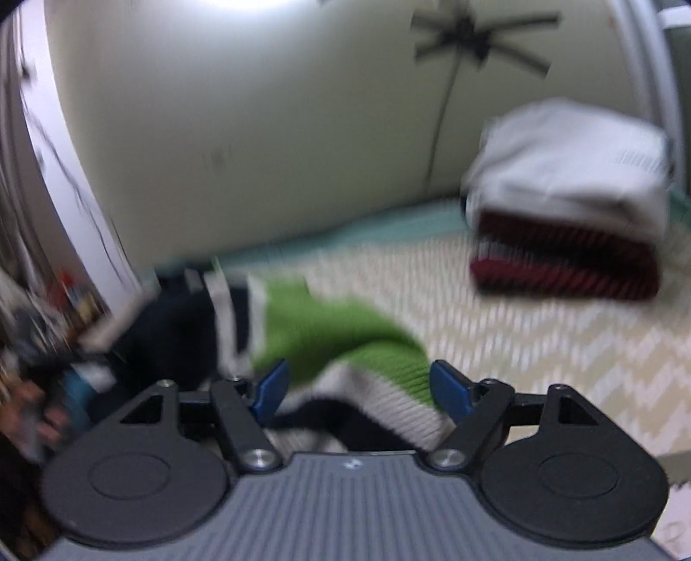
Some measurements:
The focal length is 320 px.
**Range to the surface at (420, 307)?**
28.2cm

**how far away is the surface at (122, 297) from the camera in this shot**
86.6cm

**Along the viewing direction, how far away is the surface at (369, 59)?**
38.4cm

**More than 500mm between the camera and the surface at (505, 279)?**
no

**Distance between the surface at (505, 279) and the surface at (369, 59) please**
37.2cm

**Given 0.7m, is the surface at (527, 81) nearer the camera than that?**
yes

